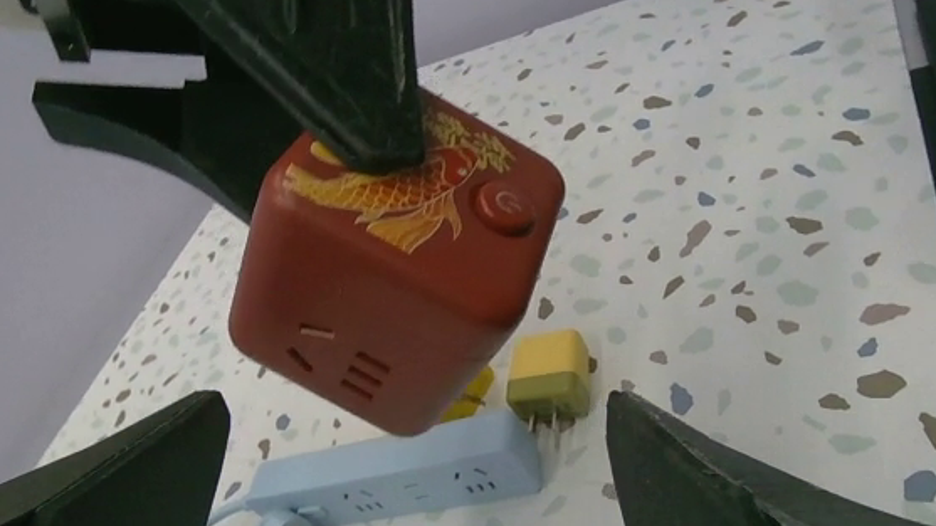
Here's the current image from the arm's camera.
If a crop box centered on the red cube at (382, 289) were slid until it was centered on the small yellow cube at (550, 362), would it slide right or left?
right

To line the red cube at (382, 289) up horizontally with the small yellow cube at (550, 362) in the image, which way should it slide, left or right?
right

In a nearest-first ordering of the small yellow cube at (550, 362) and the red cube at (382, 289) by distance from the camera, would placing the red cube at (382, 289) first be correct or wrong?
correct

